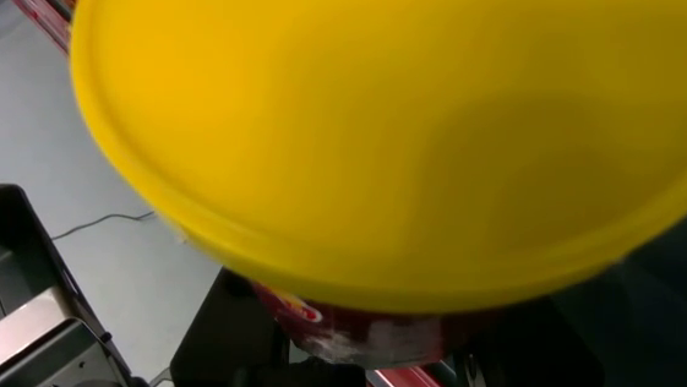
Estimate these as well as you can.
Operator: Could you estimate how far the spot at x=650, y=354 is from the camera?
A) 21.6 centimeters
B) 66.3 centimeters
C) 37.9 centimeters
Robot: A
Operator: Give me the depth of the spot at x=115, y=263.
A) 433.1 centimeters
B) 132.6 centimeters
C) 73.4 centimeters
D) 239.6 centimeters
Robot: B
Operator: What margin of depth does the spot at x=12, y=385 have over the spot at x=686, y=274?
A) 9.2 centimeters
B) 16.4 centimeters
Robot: B
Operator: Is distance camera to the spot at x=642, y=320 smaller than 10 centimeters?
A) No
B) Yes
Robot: A
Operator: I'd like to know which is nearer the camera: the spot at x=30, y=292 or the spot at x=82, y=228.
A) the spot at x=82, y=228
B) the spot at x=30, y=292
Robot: B
